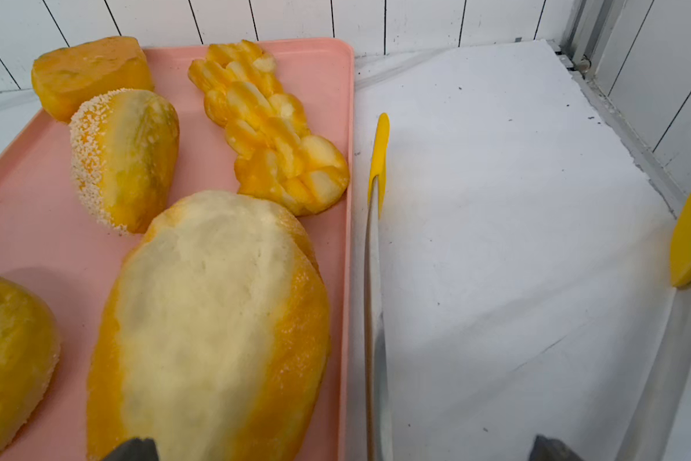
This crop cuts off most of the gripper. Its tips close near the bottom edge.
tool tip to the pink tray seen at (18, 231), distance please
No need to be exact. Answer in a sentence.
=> That's about 278 millimeters.
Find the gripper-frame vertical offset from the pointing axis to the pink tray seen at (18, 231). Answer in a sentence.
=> Go 25 millimeters down.
